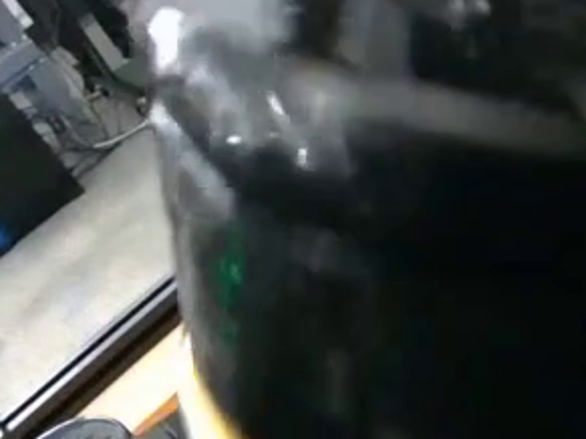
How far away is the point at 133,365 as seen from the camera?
373 mm

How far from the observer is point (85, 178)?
9.761ft

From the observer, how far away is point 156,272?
83.34 inches

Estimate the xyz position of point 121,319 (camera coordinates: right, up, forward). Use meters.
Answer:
(-0.098, -0.058, 0.381)

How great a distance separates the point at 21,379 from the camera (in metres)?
1.997

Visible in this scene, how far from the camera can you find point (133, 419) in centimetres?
33.9

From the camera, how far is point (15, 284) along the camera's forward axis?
98.50 inches

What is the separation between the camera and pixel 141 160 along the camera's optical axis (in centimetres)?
284.8

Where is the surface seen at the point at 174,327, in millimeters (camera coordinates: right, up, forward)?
(-68, -63, 382)

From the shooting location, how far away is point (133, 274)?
2171 millimetres

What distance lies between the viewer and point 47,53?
3195 millimetres

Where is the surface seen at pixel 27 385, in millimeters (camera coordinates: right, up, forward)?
(-785, -496, 1967)
